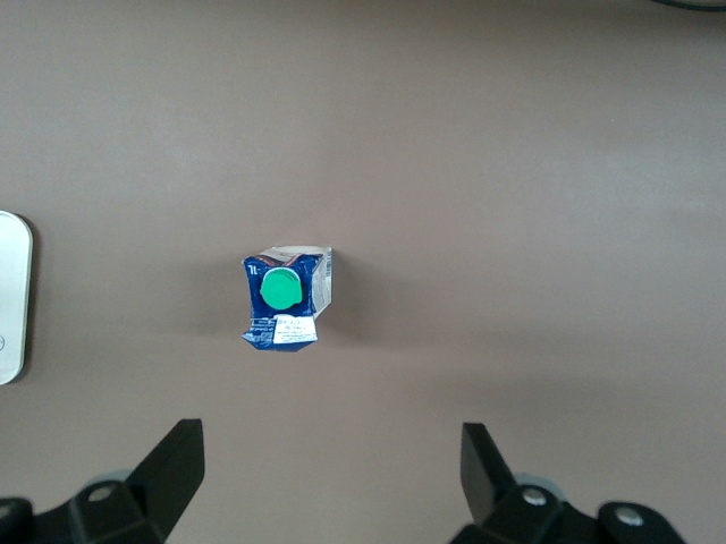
From this vantage point, how far off is point (x=667, y=513), in inches? Leave out the unit.
Answer:
23.6
From this vantage point, how far off is point (x=665, y=447), in inches? Leave out the unit.
Answer:
23.2
From this vantage point, how far off is point (x=70, y=256), in inches? Leave out the unit.
Answer:
21.4
From this vantage point, how far off is point (x=327, y=333), in inches? Leave out the unit.
Answer:
22.1
